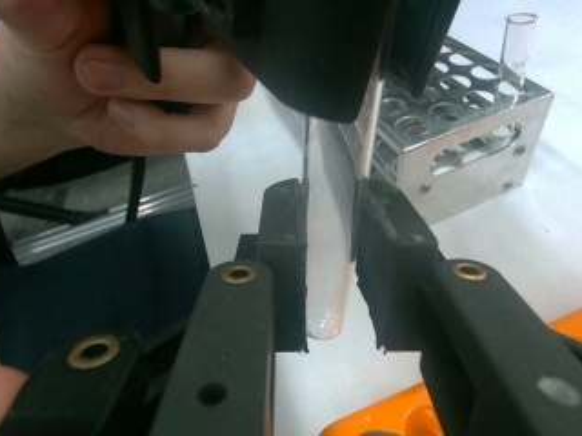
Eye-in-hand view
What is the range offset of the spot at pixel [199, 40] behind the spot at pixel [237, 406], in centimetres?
About 10.1cm.
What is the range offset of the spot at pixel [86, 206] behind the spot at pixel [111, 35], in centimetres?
About 124.4cm.
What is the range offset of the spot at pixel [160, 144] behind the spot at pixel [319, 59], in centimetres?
About 10.2cm.
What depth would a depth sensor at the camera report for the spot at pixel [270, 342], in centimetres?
About 5.9cm.
